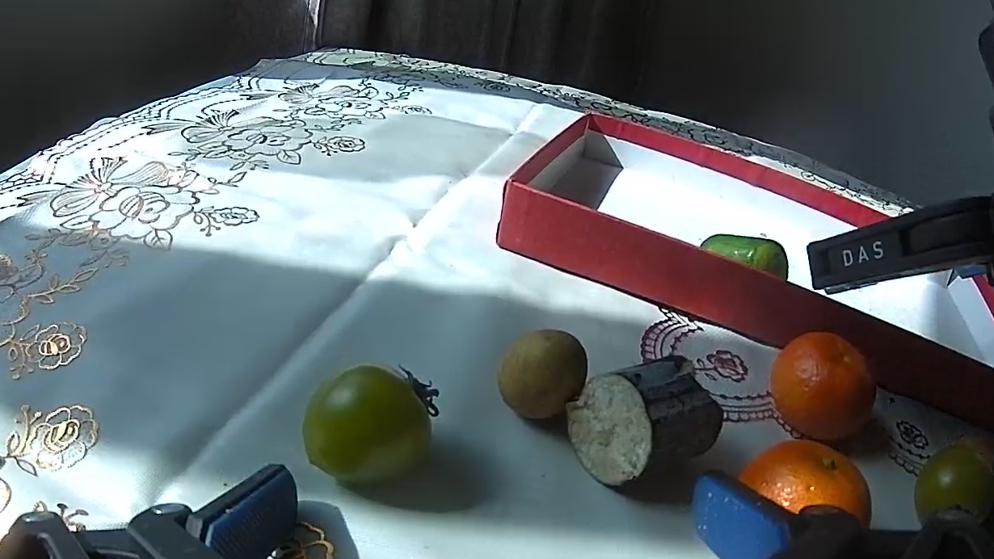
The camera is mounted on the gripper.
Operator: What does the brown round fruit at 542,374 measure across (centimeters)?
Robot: 2.7 cm
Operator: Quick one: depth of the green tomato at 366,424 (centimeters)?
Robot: 15.1 cm
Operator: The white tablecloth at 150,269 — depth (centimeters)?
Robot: 22.7 cm
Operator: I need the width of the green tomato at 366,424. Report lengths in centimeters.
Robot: 3.6 cm
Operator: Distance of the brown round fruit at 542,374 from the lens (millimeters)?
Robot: 186 mm
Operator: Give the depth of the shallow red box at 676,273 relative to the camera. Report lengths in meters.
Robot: 0.260 m
